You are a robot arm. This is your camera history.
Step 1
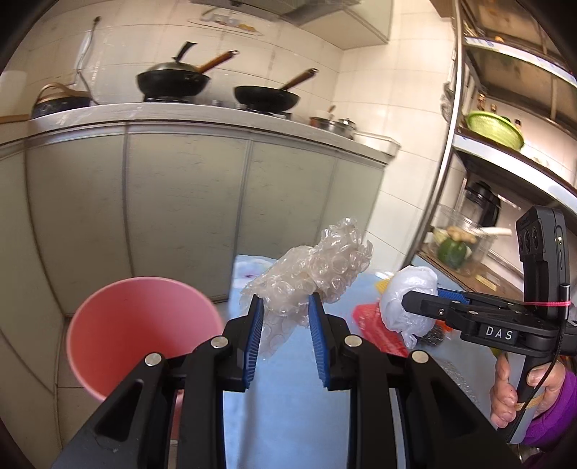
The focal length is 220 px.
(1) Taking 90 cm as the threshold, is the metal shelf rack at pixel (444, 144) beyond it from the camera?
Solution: no
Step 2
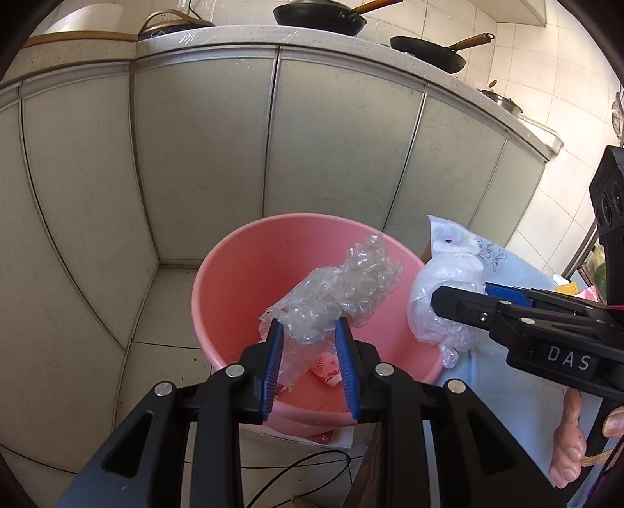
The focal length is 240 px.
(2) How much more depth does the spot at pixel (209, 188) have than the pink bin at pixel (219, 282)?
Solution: 40.1 cm
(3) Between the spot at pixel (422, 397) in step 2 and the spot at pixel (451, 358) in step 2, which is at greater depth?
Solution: the spot at pixel (451, 358) in step 2
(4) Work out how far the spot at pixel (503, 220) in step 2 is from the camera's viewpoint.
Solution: 81.6 cm
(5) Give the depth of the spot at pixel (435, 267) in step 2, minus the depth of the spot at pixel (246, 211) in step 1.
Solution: -63.8 cm
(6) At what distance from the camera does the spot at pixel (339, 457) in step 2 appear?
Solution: 44.5 cm
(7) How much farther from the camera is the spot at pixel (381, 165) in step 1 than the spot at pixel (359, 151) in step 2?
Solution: 45.6 cm
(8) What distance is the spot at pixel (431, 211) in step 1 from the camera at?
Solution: 55.7 cm
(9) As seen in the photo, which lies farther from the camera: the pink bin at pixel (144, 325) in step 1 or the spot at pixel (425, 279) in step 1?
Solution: the pink bin at pixel (144, 325) in step 1
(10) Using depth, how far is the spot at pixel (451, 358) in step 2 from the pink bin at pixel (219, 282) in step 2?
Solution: 20.5 cm
